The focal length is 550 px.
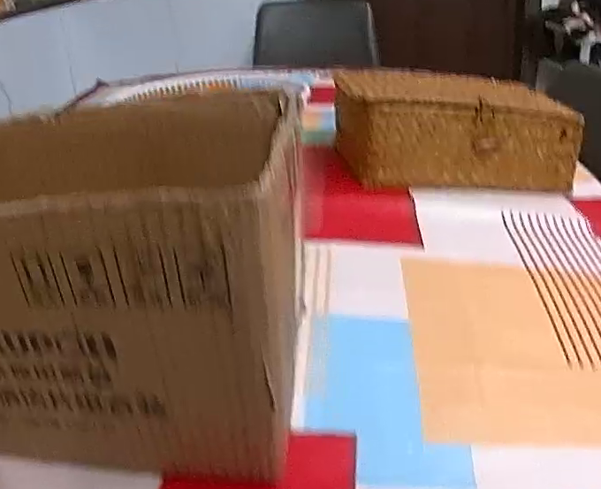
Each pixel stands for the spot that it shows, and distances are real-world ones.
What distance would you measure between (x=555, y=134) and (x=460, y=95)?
0.110 m

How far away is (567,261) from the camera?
0.437 meters

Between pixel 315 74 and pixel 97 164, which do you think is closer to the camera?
pixel 97 164

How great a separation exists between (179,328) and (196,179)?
0.145m

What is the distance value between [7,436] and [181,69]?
1.944 meters

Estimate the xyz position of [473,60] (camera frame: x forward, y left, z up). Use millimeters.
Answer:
(2347, -793, 883)

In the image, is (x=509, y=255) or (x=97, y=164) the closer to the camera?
(x=97, y=164)

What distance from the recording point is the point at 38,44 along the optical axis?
172.9 centimetres

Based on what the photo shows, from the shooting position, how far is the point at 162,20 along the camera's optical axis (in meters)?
1.905

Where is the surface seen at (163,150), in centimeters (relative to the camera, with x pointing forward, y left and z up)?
(31.2, 7.9, 5.7)

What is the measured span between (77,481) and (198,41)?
1.940 m

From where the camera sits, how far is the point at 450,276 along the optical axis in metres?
0.410

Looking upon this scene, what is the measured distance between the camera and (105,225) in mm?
173

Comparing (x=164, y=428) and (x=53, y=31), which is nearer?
(x=164, y=428)

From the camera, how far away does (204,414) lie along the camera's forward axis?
217mm

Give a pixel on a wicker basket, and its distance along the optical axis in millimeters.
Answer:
(457,139), 532 millimeters

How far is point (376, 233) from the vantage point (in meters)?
0.467

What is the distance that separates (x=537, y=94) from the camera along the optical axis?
24.05 inches
